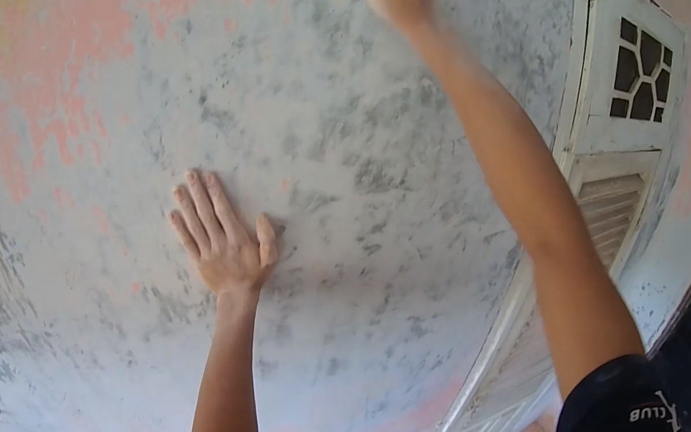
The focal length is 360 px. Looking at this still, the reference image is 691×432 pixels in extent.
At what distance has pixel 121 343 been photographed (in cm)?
44.9

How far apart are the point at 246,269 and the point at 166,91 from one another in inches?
9.06

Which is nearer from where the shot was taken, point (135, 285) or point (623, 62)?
point (135, 285)

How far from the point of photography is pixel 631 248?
997 mm

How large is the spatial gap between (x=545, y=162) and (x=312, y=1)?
0.29 m

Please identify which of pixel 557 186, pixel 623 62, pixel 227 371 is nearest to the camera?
pixel 557 186

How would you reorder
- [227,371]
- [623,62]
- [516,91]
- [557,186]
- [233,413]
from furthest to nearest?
[623,62] > [516,91] > [227,371] > [233,413] > [557,186]

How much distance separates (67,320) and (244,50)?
1.489ft

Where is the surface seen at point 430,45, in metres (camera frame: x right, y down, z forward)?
(0.087, -0.170, 0.319)

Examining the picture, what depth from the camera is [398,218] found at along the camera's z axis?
1.668 ft

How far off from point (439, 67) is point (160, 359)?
0.58m

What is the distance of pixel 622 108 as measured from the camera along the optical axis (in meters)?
0.59

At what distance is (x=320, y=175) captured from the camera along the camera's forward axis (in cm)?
43.2

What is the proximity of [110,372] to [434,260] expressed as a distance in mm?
599

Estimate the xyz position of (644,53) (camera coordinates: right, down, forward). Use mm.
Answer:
(725, -379, 549)

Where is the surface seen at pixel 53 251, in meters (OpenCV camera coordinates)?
(-0.372, 0.048, 0.338)

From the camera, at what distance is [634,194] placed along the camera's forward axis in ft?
2.69

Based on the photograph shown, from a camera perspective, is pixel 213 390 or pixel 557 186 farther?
pixel 213 390

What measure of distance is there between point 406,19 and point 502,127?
0.473ft

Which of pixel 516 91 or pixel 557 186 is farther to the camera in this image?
pixel 516 91

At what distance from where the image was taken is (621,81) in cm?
55.1

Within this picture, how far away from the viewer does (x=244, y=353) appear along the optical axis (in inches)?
14.91

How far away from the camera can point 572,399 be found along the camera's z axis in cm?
19.7
